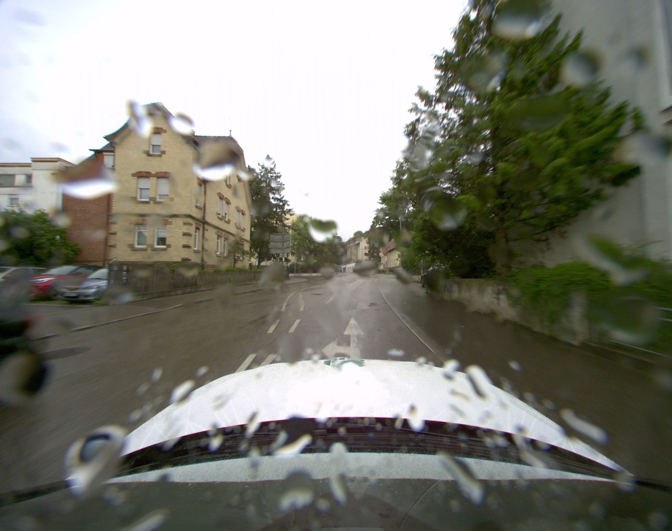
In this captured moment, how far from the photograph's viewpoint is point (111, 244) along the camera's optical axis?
52.4ft

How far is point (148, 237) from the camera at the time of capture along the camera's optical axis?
52.8 feet

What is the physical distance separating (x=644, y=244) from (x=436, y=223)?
18.1 ft

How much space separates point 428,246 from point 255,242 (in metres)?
23.4

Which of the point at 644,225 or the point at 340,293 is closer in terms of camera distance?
the point at 644,225

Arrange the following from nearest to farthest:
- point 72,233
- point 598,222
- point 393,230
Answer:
point 598,222 < point 72,233 < point 393,230

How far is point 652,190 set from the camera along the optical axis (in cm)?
466

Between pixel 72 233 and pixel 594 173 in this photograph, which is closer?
pixel 594 173

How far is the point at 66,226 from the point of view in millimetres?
17732

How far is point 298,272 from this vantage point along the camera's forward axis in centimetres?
4469

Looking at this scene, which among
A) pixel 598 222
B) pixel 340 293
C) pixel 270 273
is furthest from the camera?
pixel 270 273

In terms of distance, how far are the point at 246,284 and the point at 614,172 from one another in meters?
20.3

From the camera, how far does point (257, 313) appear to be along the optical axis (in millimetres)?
8443

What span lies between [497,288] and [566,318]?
227 cm

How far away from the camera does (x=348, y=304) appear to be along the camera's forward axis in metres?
10.1

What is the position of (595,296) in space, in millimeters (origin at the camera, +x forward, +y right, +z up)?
(4228, 4278, -545)

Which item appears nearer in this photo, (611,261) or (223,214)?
(611,261)

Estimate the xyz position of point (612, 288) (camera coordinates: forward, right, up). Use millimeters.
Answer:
(4125, 4455, -396)

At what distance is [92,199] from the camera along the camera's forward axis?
1616cm

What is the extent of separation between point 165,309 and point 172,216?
916 cm

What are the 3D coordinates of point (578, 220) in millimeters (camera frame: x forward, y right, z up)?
(6243, 5905, 1064)

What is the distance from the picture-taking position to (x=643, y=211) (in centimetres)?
480

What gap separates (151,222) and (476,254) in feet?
61.4
